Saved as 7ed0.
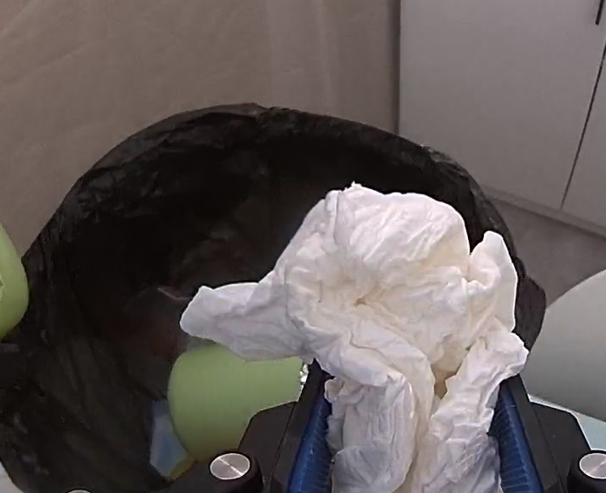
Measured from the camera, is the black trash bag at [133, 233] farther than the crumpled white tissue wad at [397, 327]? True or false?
true
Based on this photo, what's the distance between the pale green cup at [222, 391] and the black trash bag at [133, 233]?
approx. 4.4 inches
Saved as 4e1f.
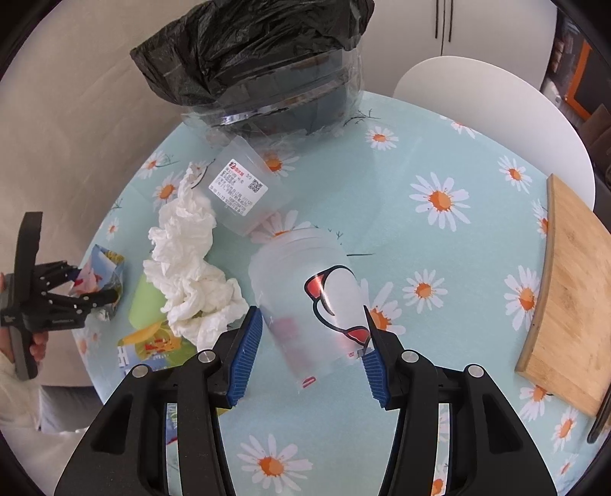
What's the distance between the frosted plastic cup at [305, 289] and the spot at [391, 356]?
approx. 1.9 inches
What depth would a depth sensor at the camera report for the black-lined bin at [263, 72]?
approx. 5.2 inches
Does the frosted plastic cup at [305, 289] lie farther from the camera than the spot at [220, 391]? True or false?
true
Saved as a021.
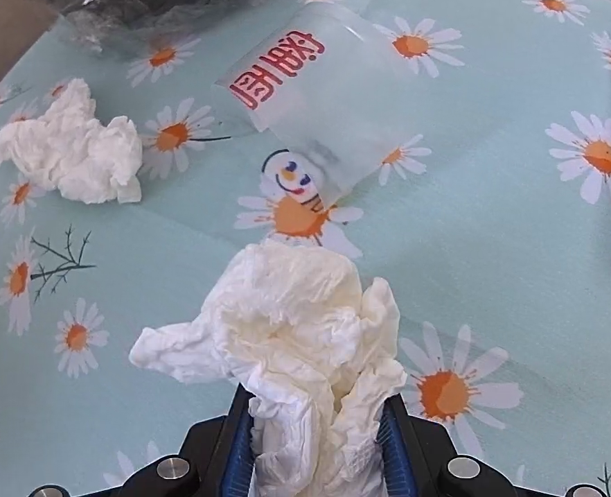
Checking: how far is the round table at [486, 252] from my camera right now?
approx. 6.8 inches
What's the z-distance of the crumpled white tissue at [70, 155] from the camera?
approx. 8.6 inches
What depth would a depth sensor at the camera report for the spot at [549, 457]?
approx. 5.1 inches
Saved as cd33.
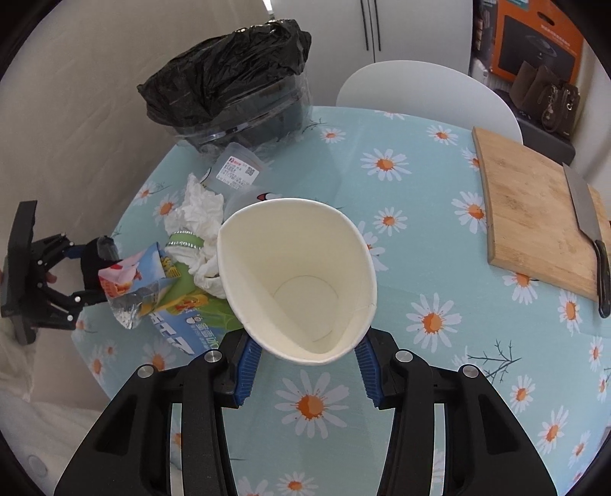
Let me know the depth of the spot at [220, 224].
approx. 8.1 inches
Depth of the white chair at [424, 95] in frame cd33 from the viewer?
approx. 13.2 inches
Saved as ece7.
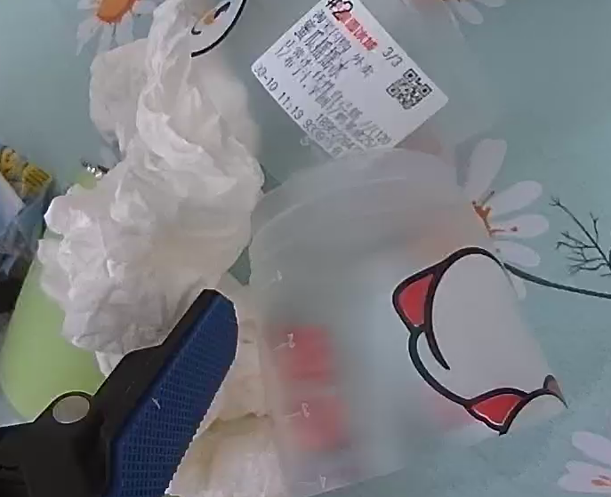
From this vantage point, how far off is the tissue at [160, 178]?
approx. 4.7 inches
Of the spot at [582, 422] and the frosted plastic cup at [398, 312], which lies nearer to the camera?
the frosted plastic cup at [398, 312]
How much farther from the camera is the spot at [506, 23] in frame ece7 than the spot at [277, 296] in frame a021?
2.5 inches
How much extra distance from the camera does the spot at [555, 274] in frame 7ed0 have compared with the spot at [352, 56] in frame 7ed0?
approx. 6.4 inches
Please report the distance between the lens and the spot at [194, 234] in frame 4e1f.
approx. 6.1 inches
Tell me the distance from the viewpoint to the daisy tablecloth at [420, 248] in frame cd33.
approx. 8.7 inches
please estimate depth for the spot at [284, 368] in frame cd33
approx. 7.7 inches
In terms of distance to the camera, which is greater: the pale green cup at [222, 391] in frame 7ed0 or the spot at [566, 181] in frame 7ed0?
the spot at [566, 181] in frame 7ed0
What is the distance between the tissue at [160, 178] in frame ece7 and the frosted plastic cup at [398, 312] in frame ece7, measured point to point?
approx. 2.3 inches
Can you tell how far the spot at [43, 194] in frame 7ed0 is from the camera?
approx. 22.6 inches
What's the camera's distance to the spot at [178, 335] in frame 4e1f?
approx. 5.9 inches
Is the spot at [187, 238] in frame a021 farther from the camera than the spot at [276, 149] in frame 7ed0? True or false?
false
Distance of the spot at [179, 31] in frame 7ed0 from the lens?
approx. 25.8 inches
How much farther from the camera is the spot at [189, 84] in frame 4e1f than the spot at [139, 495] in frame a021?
2.7 inches
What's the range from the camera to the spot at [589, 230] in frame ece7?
approx. 5.9 inches
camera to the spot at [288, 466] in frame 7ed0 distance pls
approx. 3.2 inches
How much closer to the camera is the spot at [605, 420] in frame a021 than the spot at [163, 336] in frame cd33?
4.0 inches
